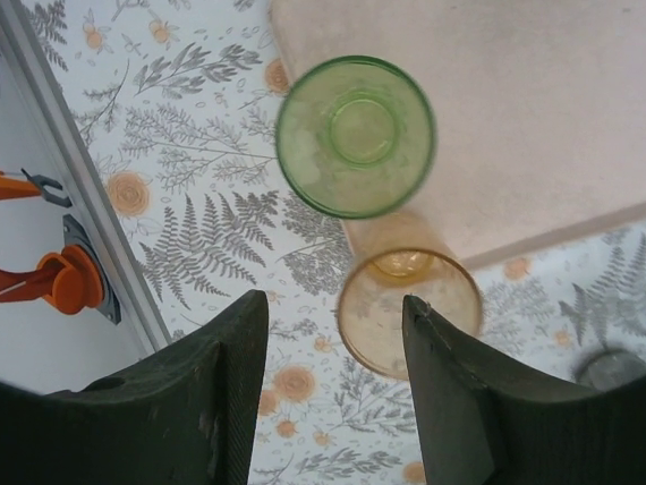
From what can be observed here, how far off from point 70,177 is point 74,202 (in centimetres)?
3.2

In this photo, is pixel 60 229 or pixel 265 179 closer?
pixel 265 179

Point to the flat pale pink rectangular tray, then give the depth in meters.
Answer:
(538,109), 0.343 meters

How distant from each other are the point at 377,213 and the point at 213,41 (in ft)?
0.735

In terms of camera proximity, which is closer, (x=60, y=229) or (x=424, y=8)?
(x=424, y=8)

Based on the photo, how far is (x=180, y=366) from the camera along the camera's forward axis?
84 millimetres

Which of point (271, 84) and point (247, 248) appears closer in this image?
point (271, 84)

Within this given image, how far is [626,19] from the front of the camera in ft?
1.052

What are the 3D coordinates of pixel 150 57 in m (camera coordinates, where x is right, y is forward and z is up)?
(-0.143, 0.368, 0.153)

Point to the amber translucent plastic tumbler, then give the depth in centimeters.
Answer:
[371,314], 28.1 centimeters

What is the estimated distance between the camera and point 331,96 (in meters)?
0.251

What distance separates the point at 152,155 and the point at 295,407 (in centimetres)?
27.7

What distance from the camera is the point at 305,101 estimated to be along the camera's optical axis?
9.30 inches

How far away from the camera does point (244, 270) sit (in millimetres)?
411

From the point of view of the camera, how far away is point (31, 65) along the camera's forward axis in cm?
39.8

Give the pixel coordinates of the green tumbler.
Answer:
[357,138]

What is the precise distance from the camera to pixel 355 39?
34.4 cm

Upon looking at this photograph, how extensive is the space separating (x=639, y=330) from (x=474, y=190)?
0.651 ft

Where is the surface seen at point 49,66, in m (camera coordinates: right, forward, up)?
(-0.234, 0.381, 0.151)

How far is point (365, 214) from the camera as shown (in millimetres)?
240
